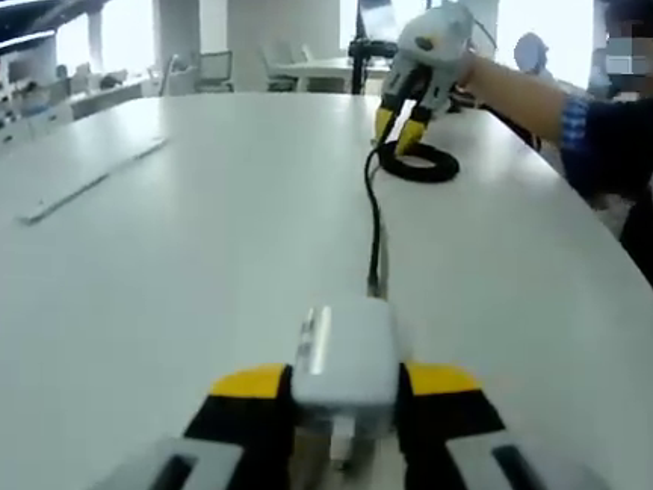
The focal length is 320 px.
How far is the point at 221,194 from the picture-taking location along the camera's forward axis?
0.926 ft

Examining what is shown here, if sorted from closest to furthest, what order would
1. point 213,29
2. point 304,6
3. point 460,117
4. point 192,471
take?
1. point 192,471
2. point 460,117
3. point 213,29
4. point 304,6

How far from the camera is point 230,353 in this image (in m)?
0.14

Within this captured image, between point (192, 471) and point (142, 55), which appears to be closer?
point (192, 471)

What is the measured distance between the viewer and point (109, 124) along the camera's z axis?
1.981 ft

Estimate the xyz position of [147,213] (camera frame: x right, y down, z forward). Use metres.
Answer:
(-0.159, -0.024, 0.251)

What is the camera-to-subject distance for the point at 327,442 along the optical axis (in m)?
0.11

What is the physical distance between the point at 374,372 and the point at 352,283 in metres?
0.10

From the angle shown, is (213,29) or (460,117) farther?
(213,29)

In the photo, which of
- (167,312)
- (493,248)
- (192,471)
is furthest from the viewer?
(493,248)

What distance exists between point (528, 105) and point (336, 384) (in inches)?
17.98

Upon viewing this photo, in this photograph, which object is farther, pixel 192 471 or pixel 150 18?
pixel 150 18

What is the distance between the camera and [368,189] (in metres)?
0.28

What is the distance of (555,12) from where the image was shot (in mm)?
2803

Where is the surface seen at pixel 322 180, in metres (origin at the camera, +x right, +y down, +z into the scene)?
(-0.004, -0.062, 0.306)

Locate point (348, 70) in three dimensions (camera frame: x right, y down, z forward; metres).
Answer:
(0.148, -1.229, 2.020)

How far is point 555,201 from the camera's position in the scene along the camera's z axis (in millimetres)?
277

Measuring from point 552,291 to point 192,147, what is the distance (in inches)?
17.65

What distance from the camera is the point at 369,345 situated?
0.334ft

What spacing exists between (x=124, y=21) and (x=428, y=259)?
6746 millimetres

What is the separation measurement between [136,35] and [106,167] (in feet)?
19.73

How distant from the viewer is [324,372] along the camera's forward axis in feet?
0.30

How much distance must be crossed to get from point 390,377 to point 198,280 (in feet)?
0.45
